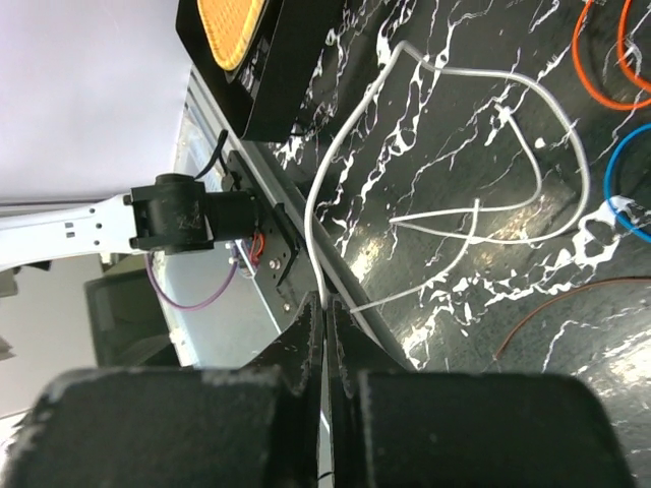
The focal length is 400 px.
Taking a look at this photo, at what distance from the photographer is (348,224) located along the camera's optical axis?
0.390 metres

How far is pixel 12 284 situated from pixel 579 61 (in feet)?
3.195

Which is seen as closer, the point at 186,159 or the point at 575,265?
the point at 575,265

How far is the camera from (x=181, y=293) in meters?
0.836

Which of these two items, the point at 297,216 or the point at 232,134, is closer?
the point at 297,216

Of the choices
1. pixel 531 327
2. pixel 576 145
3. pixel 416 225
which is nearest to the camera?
pixel 576 145

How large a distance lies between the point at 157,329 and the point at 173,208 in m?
1.304

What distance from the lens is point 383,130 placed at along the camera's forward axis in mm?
339

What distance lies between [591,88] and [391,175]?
15.6 centimetres

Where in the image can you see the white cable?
(445, 212)

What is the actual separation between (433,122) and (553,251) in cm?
12.7

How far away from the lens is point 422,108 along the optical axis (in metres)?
0.304

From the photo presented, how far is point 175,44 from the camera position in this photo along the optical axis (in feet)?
2.023

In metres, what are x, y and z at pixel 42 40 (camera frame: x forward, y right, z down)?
(0.530, -0.387, -0.280)

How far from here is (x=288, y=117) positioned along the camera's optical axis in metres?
0.394

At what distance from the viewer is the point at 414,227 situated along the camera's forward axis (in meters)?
0.324

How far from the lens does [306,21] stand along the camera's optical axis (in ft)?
1.080

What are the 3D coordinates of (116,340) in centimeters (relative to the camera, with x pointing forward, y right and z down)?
(149.5, -80.6, 34.7)
